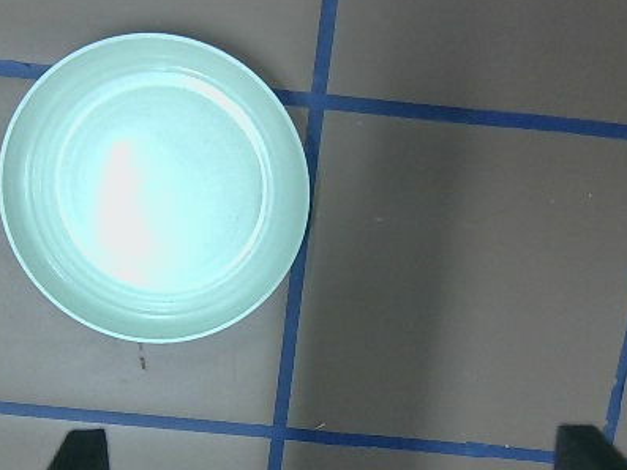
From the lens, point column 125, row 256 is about 48.3 cm away.
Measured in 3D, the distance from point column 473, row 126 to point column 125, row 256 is 24.2 cm.
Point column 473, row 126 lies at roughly 48.7 cm from the camera.
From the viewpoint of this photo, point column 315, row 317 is 50.6 cm away.
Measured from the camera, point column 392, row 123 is 48.3 cm away.
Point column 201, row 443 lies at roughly 52.1 cm from the camera.
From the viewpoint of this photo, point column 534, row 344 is 51.9 cm away.
